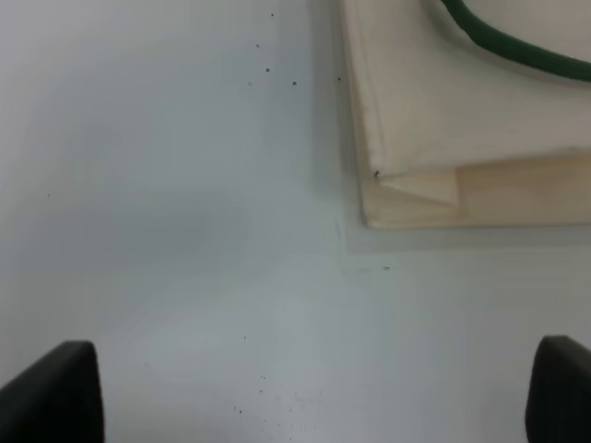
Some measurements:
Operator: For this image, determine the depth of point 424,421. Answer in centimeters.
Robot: 34.3 cm
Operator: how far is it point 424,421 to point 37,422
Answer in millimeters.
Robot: 278 mm
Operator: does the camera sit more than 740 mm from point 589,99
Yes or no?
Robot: no
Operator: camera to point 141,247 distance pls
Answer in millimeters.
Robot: 398 mm
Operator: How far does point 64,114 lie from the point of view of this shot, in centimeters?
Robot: 45.4 cm
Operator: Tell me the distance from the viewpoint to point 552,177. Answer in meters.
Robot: 0.422 m
